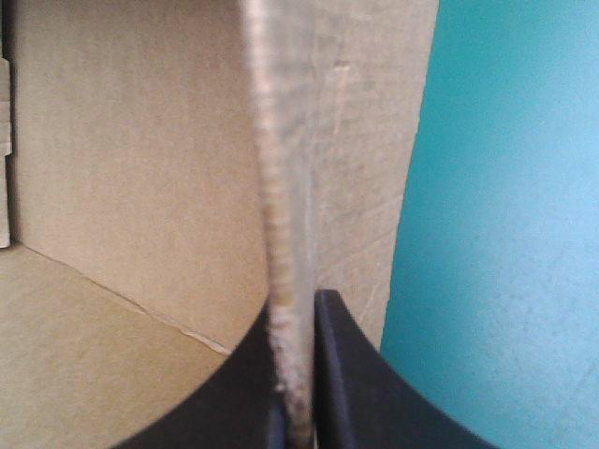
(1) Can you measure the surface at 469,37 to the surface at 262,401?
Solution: I get 0.351 metres.
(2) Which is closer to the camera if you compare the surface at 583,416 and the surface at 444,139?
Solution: That's the surface at 583,416.
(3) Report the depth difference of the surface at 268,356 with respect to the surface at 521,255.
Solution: -0.214 metres, approximately.
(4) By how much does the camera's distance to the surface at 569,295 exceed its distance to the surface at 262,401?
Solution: Approximately 0.213 metres.
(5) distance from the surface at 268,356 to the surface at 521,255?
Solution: They're about 0.261 metres apart.
